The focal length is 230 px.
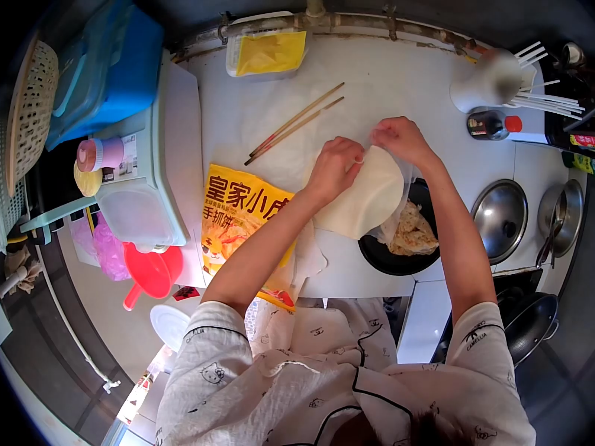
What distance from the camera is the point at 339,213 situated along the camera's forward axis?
447 millimetres

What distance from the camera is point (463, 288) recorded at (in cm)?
23.0

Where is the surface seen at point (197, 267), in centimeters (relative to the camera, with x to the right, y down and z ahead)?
(-26.8, 11.7, 56.1)

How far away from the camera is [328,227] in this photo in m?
0.465

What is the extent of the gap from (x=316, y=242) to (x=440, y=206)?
0.893 feet

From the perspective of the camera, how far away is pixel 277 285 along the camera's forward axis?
475 millimetres

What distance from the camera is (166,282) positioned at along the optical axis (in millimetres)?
513

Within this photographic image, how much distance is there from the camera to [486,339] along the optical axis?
16.0 cm

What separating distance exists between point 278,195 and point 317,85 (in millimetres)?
228

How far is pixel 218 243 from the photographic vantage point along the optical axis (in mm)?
442

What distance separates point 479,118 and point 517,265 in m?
0.478

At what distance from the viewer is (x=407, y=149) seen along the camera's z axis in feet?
0.970

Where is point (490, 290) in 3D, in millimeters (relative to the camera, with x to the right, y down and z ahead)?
(247, 89, 205)

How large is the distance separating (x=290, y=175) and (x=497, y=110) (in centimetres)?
44.9

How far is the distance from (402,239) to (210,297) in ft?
1.243

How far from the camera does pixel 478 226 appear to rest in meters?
0.415

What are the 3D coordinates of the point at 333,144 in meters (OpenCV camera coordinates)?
(0.055, -0.123, 0.341)

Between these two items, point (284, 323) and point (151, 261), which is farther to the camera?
point (151, 261)

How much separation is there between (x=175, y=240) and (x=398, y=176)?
0.425 meters
